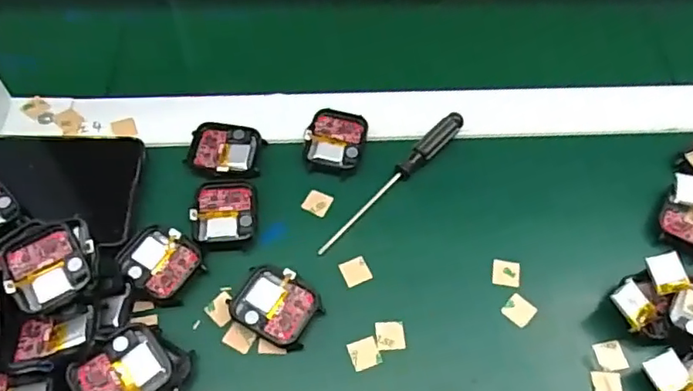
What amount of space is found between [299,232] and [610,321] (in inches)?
7.22

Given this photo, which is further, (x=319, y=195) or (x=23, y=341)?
(x=319, y=195)

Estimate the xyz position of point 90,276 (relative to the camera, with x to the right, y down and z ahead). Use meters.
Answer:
(-0.130, 0.041, 0.295)

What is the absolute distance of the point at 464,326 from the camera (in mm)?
322

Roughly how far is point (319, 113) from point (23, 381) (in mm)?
224

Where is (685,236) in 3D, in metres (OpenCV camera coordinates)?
(0.203, 0.025, 0.347)

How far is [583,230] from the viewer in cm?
35.6

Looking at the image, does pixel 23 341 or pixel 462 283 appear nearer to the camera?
pixel 23 341

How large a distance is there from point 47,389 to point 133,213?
0.109m

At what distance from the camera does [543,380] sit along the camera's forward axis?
309mm

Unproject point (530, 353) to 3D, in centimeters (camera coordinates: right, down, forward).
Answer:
(10.1, 8.6, 31.6)

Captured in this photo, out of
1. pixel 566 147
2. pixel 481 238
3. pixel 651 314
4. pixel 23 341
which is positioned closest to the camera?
pixel 23 341

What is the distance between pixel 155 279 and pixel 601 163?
28.7cm

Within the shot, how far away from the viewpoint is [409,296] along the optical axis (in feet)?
1.086

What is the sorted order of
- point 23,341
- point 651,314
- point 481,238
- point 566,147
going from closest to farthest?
point 23,341
point 651,314
point 481,238
point 566,147

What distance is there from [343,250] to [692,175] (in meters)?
0.232

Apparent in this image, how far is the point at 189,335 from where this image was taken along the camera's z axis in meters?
0.313

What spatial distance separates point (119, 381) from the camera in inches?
10.92

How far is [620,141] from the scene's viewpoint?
389mm

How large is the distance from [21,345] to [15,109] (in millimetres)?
180

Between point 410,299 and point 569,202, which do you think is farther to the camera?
point 569,202

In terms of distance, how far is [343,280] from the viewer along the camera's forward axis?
33.4 centimetres

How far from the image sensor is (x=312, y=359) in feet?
1.017
